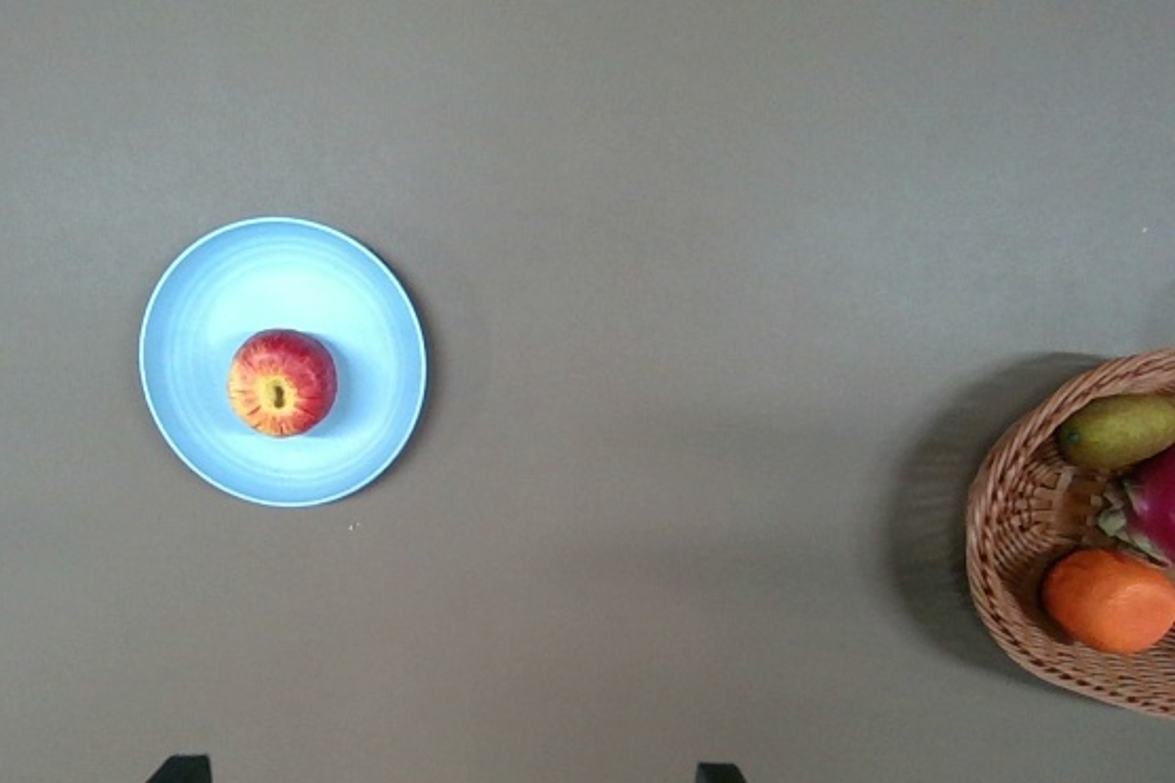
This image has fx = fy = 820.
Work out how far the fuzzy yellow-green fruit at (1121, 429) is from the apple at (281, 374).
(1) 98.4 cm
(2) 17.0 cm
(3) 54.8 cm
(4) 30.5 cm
3

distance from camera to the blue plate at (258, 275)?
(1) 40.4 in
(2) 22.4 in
2

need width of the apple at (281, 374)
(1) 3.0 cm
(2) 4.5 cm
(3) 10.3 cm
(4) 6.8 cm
4

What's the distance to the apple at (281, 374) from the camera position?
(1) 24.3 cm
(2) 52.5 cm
2

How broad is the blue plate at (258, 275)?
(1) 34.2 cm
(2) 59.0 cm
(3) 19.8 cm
3

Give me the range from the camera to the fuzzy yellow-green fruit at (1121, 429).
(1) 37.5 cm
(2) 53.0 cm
2

